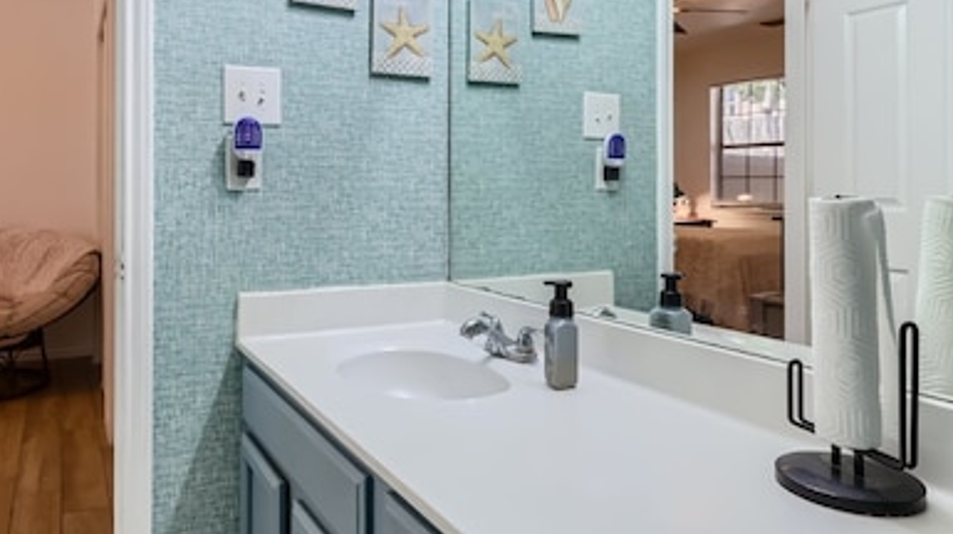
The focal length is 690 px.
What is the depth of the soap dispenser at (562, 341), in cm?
123.2
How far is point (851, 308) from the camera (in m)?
0.796
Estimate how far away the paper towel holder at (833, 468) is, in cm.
79.2
